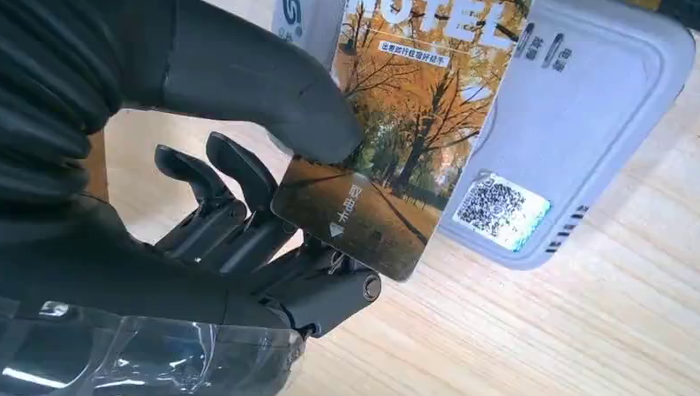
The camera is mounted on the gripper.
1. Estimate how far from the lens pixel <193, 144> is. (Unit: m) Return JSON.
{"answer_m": 0.205}
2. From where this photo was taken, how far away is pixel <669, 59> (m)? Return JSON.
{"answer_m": 0.084}
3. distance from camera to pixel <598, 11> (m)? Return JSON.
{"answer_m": 0.086}
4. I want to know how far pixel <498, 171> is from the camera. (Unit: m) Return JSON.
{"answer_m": 0.110}
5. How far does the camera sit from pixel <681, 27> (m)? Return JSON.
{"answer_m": 0.082}
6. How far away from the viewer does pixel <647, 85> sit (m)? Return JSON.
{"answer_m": 0.087}
